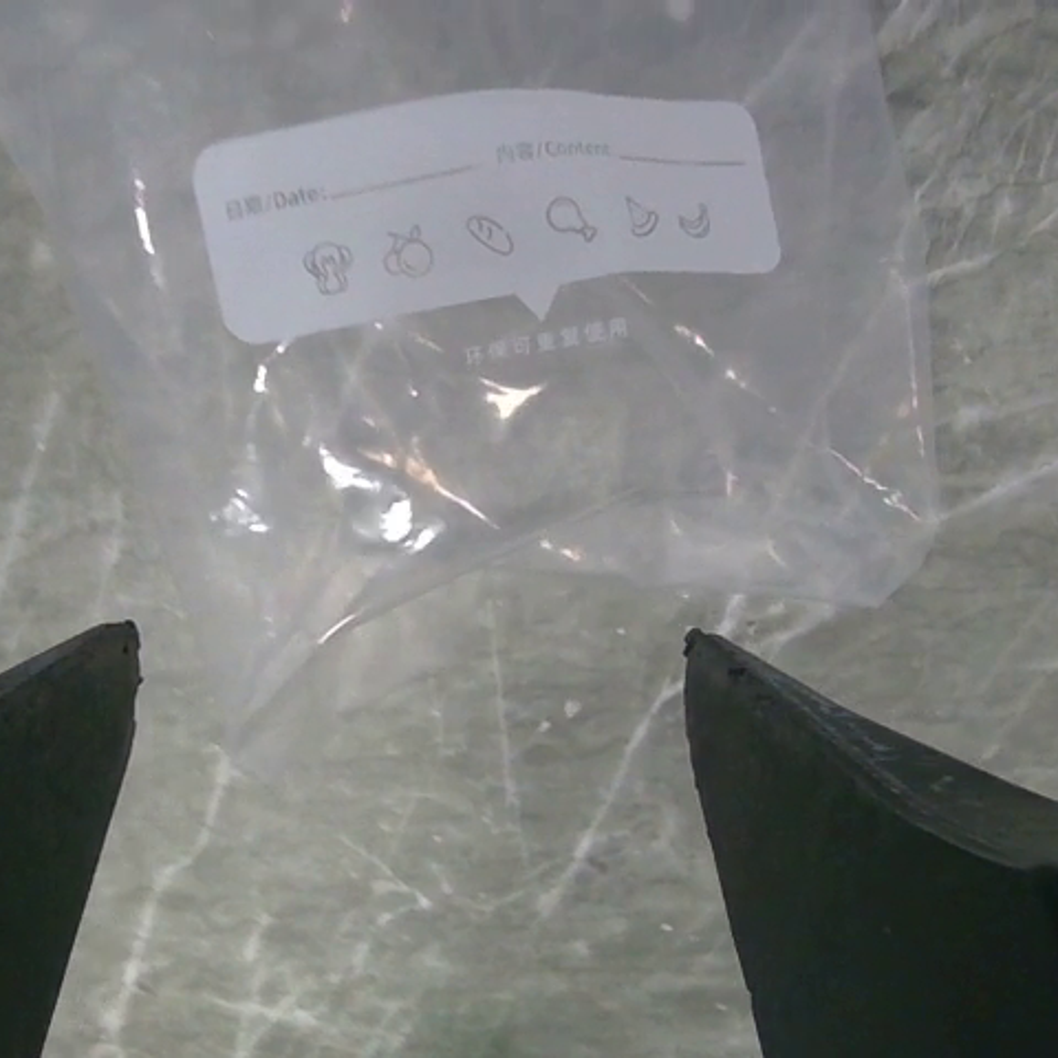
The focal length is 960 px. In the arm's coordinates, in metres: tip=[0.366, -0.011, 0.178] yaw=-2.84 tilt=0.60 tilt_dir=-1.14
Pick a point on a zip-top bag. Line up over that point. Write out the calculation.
Zip-top bag: at (549, 422)
Where the gripper would land: (478, 444)
Error right in the picture ~ 0.023 m
Error up in the picture ~ 0.009 m
Picture right, in the arm's axes = (cos(yaw), sin(yaw)) = (cos(-2.84), sin(-2.84)) = (-0.955, -0.297)
Picture up, in the arm's axes = (-sin(yaw), cos(yaw)) = (0.297, -0.955)
Move = error right * picture right + error up * picture up = 0.023 * (-0.955, -0.297) + 0.009 * (0.297, -0.955) = (-0.019, -0.015) m
New position = tip + move = (0.366, -0.011) + (-0.019, -0.015) = (0.347, -0.026) m
Distance to move = sqrt((-0.019)**2 + (-0.015)**2) = 0.024 m
Lined up before the move (within 0.02 m)? 0.024 >= 0.02, so no
